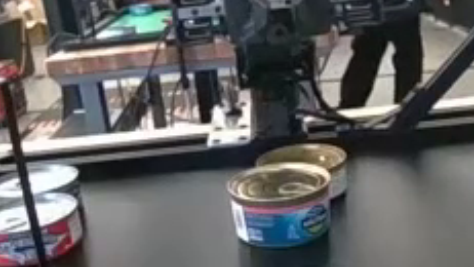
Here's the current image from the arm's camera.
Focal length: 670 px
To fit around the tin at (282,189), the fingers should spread 8.0 cm.
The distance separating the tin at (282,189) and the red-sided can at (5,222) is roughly 23.9 cm.
